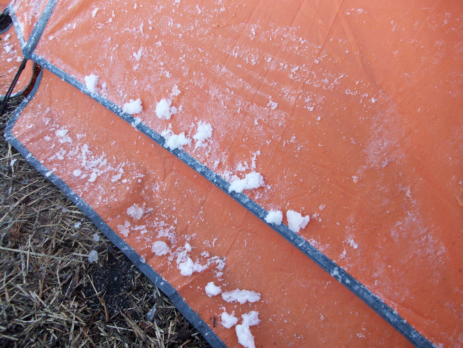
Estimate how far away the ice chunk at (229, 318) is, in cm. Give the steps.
Edges: (225, 310), (225, 327)
Real span ≈ 2.8 cm
Span in the image = 327 - 310 = 17 px
Focal length ≈ 450 px
Depth = focal length · real span / span in the image = 450 · 2.8 / 17 = 74.1 cm
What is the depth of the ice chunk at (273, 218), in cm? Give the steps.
Edges: (264, 218), (282, 221)
Real span ≈ 3.4 cm
Span in the image = √((282 - 264)² + (221 - 218)²) = 18 px
Depth = focal length · real span / span in the image = 450 · 3.4 / 18 = 85.0 cm
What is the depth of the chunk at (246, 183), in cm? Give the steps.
Edges: (229, 187), (263, 177)
Real span ≈ 6.9 cm
Span in the image = √((263 - 229)² + (187 - 177)²) = 35 px
Depth = focal length · real span / span in the image = 450 · 6.9 / 35 = 88.7 cm
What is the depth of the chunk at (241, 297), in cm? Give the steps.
Edges: (221, 294), (260, 298)
Real span ≈ 6.8 cm
Span in the image = √((260 - 221)² + (298 - 294)²) = 39 px
Depth = focal length · real span / span in the image = 450 · 6.8 / 39 = 78.5 cm
